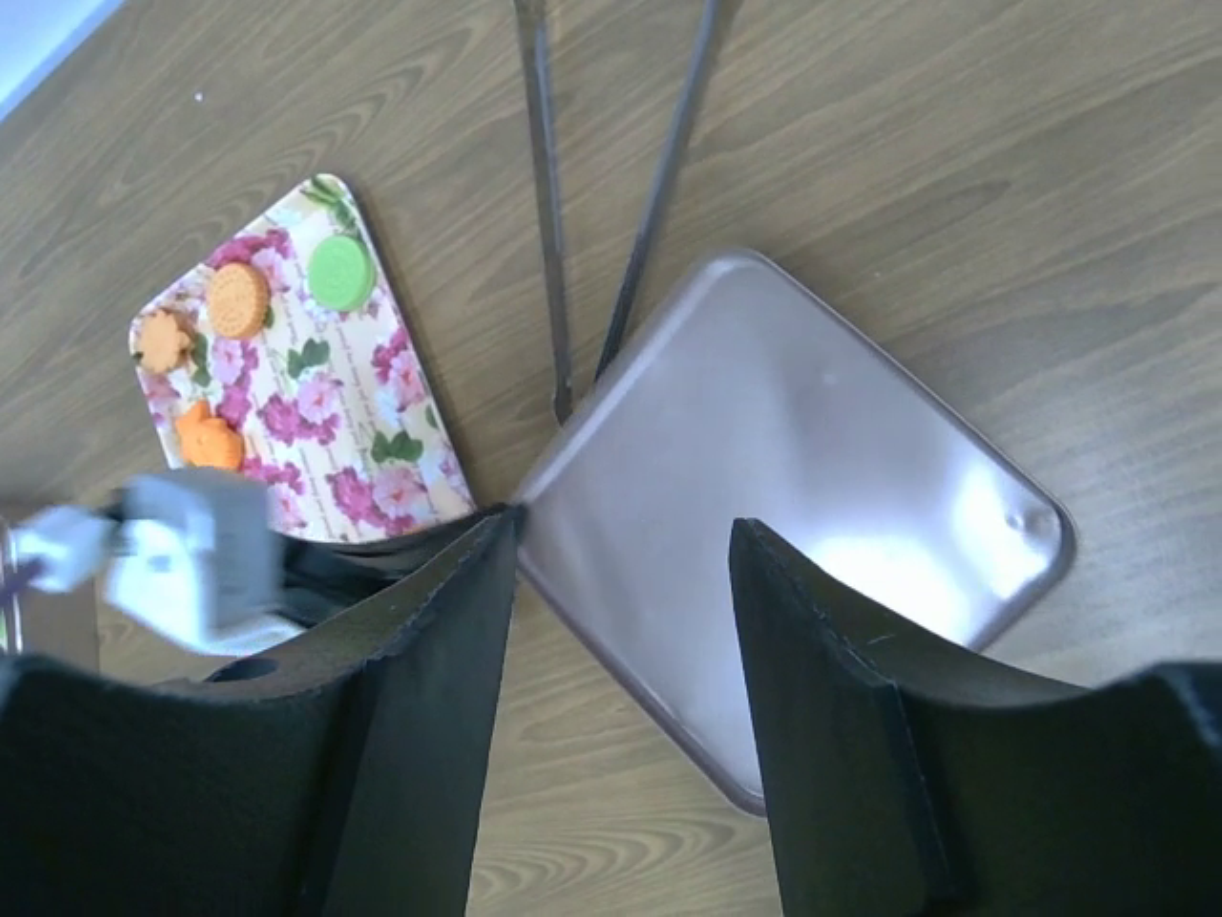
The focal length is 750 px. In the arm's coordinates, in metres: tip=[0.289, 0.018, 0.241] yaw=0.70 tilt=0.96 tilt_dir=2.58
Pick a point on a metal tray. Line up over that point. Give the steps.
Metal tray: pixel (749, 402)
Spot straight below the gripper: (790, 506)
Gap right in the picture ≈ -0.016 m
Gap up in the picture ≈ 0.045 m
Picture right, in the arm's axes = (cos(yaw), sin(yaw)) = (cos(0.70), sin(0.70)) = (0.765, 0.644)
Picture up, in the arm's axes = (-sin(yaw), cos(yaw)) = (-0.644, 0.765)
Move = gap right × picture right + gap up × picture up = -0.016 × (0.765, 0.644) + 0.045 × (-0.644, 0.765) = (-0.041, 0.024) m
Goal = tip + move = (0.289, 0.018) + (-0.041, 0.024) = (0.248, 0.042) m
Length of the move = √((-0.041)² + 0.024²) = 0.048 m
Lined up to begin with (within 0.02 m)? 0.048 ≥ 0.02, so no
